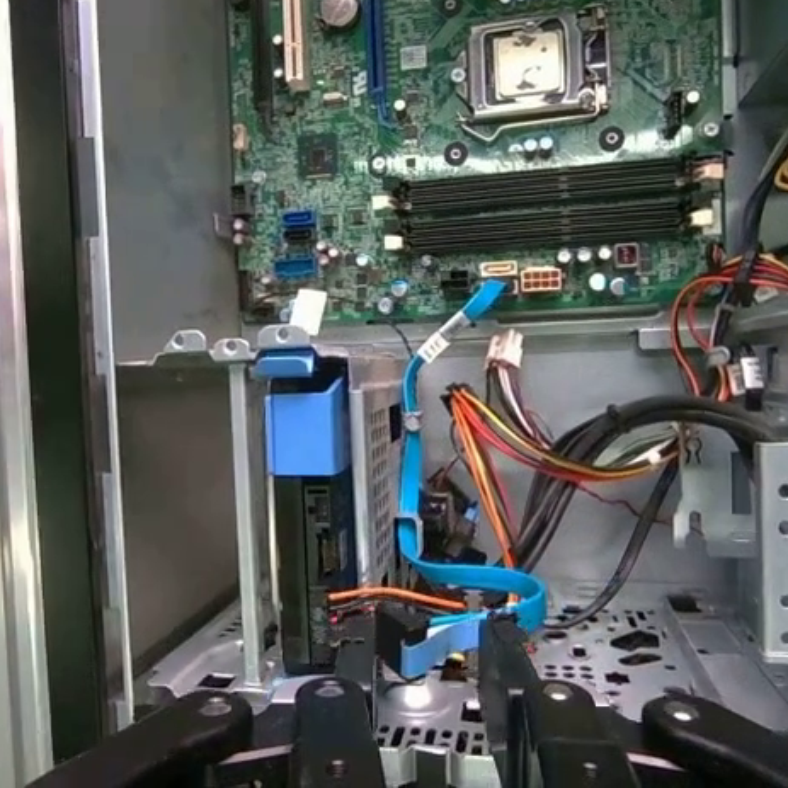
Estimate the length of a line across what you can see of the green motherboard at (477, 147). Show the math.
Physical span ≈ 24.5 cm
Opposite edges: (234, 147), (722, 147)
Apparent span = 722 − 234 = 488 px
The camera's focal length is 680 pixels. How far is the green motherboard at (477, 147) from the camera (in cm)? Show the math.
Distance from the camera = focal length × physical span / apparent span = 680 × 24.5 / 488 = 34.1 cm
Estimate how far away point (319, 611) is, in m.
0.218
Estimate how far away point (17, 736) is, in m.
0.433
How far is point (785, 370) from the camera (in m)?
0.253
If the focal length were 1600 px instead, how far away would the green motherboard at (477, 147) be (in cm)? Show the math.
Distance from the camera = focal length × physical span / apparent span = 1600 × 24.5 / 488 = 80.3 cm
